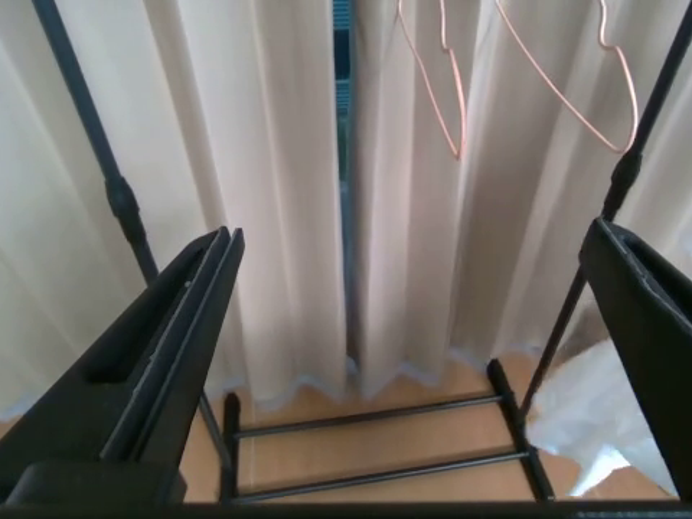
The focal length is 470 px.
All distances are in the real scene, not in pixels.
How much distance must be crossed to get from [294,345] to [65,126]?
28.64 inches

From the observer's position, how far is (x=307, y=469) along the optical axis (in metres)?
1.197

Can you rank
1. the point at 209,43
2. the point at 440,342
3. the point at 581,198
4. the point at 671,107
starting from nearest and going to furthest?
the point at 209,43 → the point at 671,107 → the point at 581,198 → the point at 440,342

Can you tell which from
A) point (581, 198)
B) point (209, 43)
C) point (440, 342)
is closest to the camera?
point (209, 43)

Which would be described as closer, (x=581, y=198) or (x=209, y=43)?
(x=209, y=43)

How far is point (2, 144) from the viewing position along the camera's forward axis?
79.0 centimetres

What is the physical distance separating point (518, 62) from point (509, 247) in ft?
1.371

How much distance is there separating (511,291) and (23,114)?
1.045m

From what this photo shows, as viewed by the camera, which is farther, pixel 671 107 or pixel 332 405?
pixel 332 405

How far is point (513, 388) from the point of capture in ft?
4.395

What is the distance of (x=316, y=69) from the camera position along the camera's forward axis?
72.1 cm

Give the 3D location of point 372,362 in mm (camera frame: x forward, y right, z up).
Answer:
(1257, 72, -274)

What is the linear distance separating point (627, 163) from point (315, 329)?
78.1 cm

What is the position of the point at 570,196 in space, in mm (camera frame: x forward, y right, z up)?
(1047, 514, 145)

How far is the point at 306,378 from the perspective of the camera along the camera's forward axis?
4.477 ft

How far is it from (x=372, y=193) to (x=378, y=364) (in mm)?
577

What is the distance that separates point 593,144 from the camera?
94.7cm

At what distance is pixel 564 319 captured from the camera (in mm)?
912

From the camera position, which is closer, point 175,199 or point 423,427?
point 175,199

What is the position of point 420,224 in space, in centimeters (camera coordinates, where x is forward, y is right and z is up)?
(101.6, 16.2, 7.8)

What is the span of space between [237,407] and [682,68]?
1.277 meters

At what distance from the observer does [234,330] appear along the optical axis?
44.15 inches

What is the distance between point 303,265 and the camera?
3.442ft
